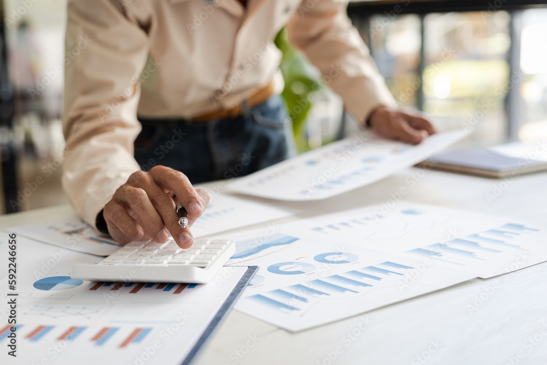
**For my depth test, please say which of point (402, 310) and point (127, 28) is the farther object. Reply in plain English.**
The farther one is point (127, 28).

**Quick one: depth of the white calculator located at (159, 263) in centimeters? Reply in plain English.**
About 70.1 centimeters.

**For my depth test, please say which of point (476, 294) and point (262, 193) is the farther object. Reply in plain English.**
Point (262, 193) sits farther back.

